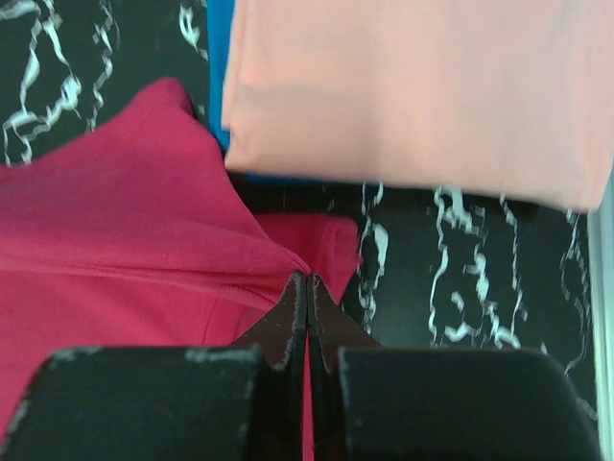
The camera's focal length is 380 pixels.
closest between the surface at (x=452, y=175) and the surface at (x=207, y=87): surface at (x=452, y=175)
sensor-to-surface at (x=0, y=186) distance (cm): 21.5
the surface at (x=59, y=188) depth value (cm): 20.8
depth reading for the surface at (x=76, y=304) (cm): 21.6
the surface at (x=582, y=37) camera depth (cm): 21.0
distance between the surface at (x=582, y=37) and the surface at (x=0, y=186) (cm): 34.4
